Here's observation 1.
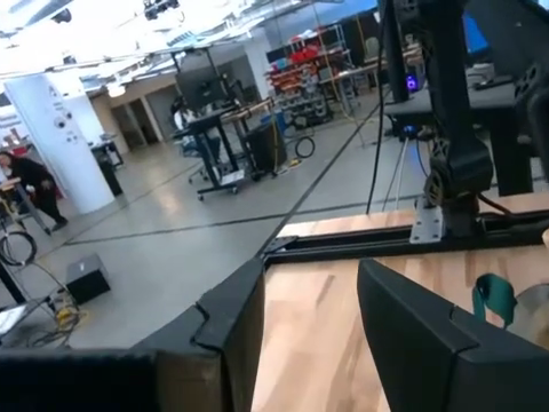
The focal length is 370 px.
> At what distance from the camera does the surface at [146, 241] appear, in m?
4.04
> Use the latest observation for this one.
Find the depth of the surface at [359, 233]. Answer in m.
0.72
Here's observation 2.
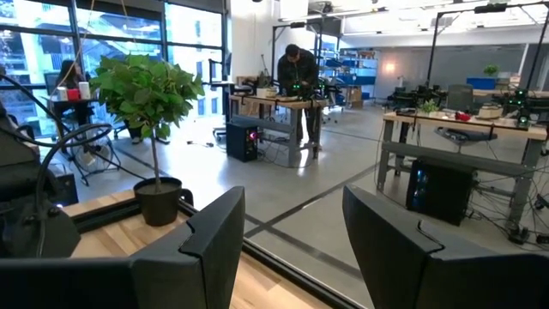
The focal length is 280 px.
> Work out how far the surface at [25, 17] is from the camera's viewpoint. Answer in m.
3.70
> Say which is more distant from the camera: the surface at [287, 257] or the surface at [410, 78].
surface at [410, 78]
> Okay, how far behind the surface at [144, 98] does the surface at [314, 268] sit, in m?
1.33
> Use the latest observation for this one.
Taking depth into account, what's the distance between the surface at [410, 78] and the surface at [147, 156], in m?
4.58
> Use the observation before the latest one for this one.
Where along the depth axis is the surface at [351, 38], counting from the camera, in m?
5.23
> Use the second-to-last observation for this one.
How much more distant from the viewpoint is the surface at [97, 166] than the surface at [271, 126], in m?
0.89
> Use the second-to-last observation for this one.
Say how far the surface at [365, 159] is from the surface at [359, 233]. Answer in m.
3.54
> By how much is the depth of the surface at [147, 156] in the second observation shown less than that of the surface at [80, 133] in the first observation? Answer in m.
1.74
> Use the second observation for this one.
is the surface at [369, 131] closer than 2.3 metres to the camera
Nope.
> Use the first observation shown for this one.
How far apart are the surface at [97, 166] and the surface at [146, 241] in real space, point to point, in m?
2.42
